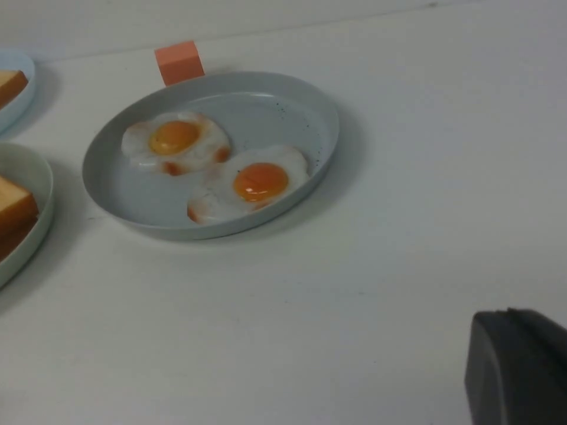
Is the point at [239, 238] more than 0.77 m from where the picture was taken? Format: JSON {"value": false}
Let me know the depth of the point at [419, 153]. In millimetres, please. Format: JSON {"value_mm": 364}
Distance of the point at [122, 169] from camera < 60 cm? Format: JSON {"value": true}
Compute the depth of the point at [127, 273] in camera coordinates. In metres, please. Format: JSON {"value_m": 0.326}
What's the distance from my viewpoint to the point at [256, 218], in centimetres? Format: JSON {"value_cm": 32.5}
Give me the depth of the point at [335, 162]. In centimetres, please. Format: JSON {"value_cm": 37.3}
